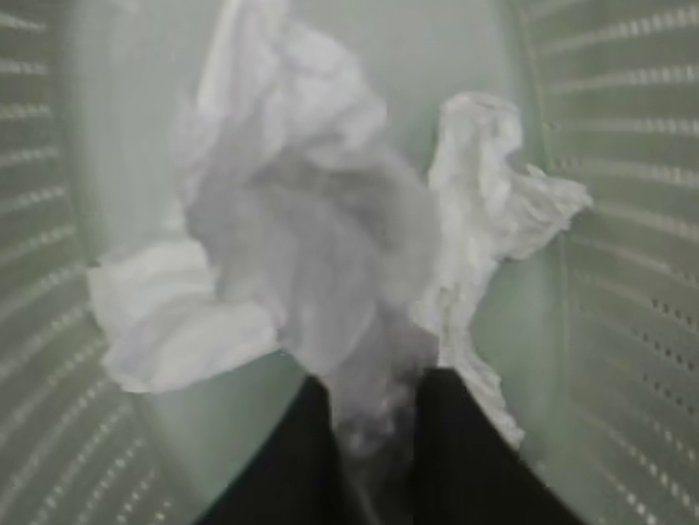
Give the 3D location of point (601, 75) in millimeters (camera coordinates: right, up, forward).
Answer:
(66, 49, 212)

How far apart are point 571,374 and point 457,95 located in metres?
0.09

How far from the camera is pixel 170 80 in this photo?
0.23m

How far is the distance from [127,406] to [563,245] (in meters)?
0.13

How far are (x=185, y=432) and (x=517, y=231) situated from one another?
0.374 feet

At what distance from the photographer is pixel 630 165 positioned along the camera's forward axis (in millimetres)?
209

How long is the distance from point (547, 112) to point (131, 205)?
0.12 meters

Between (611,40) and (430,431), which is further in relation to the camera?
(611,40)

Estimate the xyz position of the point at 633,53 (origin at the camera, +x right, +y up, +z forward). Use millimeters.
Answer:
(71, 52, 201)

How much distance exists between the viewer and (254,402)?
0.799 ft

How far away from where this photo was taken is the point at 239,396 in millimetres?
243

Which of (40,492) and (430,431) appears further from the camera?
(40,492)

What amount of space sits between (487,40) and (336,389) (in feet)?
0.49

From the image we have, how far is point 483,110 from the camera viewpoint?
0.724 ft

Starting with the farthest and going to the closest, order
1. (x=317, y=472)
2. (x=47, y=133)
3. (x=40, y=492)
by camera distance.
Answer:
(x=47, y=133), (x=40, y=492), (x=317, y=472)

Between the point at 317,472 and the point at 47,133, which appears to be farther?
the point at 47,133

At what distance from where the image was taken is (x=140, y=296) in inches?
8.76

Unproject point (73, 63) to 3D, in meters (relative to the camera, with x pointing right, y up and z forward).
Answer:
(-0.075, 0.054, 0.229)

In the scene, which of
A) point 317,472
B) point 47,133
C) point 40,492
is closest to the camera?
point 317,472

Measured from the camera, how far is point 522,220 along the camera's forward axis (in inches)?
8.77

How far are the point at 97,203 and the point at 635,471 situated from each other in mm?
168

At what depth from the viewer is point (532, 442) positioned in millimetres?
249

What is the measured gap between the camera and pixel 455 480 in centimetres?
8.7
